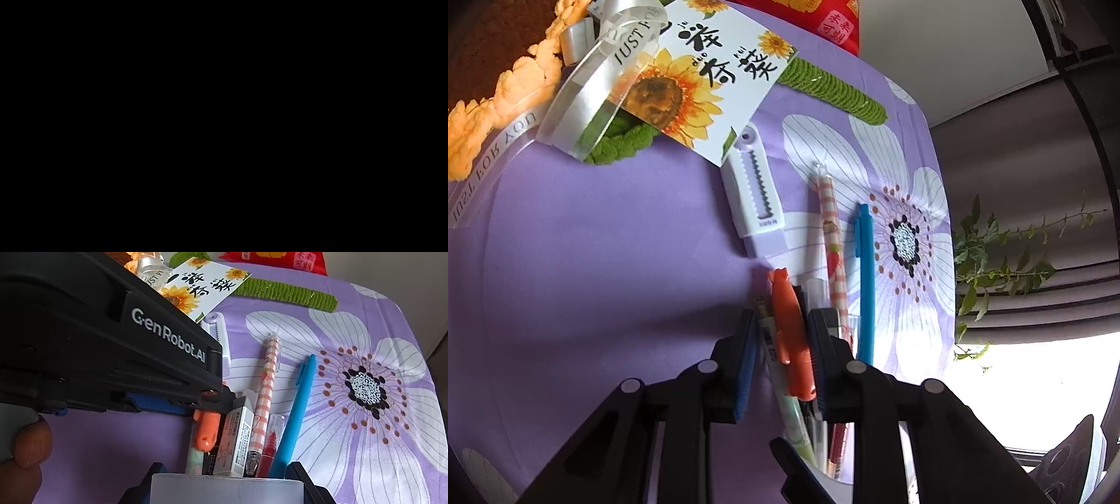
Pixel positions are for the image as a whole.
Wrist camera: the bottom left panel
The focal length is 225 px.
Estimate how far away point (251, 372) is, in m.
0.187
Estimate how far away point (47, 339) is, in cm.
3.5
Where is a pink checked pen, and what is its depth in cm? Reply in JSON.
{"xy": [267, 391], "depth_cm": 15.8}
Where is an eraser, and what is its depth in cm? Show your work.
Location: (239, 439)
Edge pixels: (221, 434), (249, 440)
Size in pixels = sqrt((249 - 221)**2 + (440 - 434)**2) = 29 px
Physical size ~ 1.7 cm
Depth = focal length * physical size / size in pixels = 225 * 1.7 / 29 = 13.2 cm
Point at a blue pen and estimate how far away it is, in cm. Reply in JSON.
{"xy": [295, 410], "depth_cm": 15.2}
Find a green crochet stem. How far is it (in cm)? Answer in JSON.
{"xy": [287, 292], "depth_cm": 22.3}
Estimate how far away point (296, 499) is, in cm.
8.8
